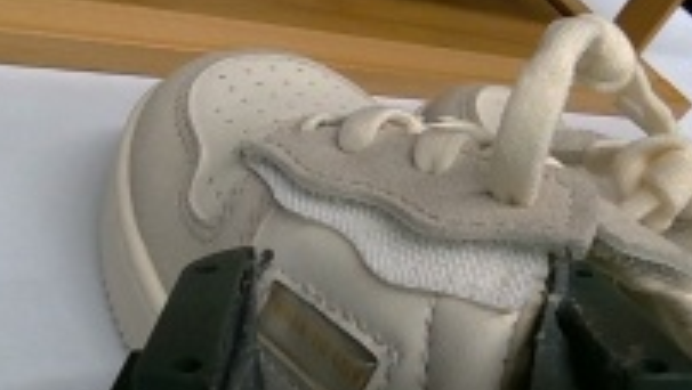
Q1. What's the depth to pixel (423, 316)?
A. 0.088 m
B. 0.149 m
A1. A.

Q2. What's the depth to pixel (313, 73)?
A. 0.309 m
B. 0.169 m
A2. B.

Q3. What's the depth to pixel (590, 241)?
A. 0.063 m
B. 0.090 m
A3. B.

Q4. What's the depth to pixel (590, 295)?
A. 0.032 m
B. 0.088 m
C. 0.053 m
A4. B.

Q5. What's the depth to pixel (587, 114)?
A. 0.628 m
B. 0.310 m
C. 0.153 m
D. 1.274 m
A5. B.

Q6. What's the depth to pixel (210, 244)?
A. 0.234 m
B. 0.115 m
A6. B.

